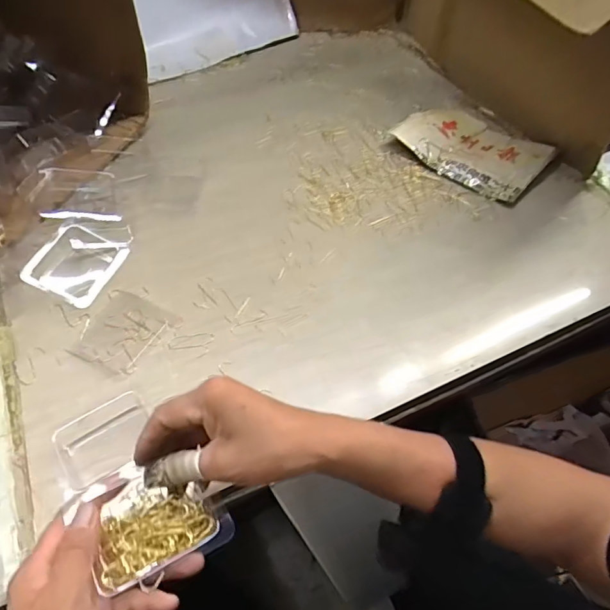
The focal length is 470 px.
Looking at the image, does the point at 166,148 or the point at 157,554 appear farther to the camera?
the point at 166,148

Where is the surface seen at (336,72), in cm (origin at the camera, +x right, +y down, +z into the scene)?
(5.6, -41.2, 82.7)

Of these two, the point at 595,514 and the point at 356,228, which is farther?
the point at 356,228

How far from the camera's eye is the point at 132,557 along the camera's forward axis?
294 millimetres

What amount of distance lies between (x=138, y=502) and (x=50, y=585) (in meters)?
0.068

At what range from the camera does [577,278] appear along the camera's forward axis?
55.4cm

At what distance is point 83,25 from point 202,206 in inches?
11.43

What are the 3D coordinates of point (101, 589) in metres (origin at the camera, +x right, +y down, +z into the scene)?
(-0.121, 0.170, 0.279)

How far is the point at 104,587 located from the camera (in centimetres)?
28.0

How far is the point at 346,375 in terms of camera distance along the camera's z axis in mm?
465

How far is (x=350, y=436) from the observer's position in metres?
0.316

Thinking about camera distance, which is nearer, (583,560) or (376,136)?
(583,560)

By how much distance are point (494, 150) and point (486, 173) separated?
0.190 feet

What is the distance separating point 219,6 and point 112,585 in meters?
0.887

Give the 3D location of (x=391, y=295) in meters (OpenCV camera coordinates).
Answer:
(0.100, -0.011, 0.537)

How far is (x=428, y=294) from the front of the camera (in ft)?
1.762

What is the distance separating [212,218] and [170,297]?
0.138 m

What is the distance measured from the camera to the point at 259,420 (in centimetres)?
29.9

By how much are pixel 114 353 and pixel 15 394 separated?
95 millimetres

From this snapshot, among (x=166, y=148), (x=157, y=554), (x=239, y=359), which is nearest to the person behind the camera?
(x=157, y=554)

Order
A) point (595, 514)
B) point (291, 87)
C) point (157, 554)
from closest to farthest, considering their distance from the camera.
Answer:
point (157, 554) → point (595, 514) → point (291, 87)

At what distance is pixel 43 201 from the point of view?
23.20 inches

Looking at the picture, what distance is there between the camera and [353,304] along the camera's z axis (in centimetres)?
52.6
